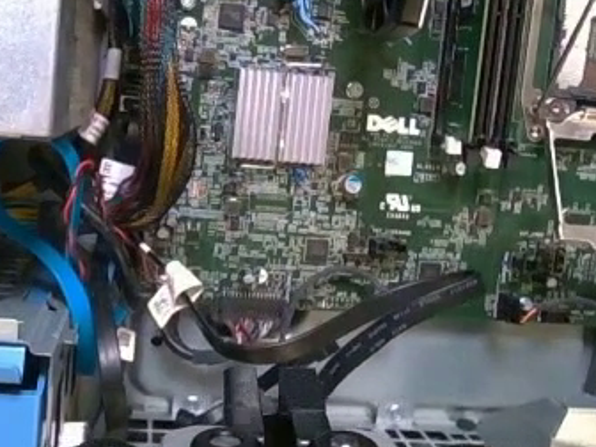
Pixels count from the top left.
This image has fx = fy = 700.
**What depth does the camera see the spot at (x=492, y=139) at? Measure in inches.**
Its depth is about 13.3 in.

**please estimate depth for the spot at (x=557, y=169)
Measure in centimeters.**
I'd say 36.2 cm.

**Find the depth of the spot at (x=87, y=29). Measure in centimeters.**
23.1 cm, roughly.

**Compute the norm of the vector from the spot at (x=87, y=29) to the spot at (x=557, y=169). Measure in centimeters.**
Around 24.1 cm.

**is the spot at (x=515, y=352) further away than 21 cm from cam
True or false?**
true

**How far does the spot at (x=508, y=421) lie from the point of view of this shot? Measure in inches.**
That's 12.7 in.

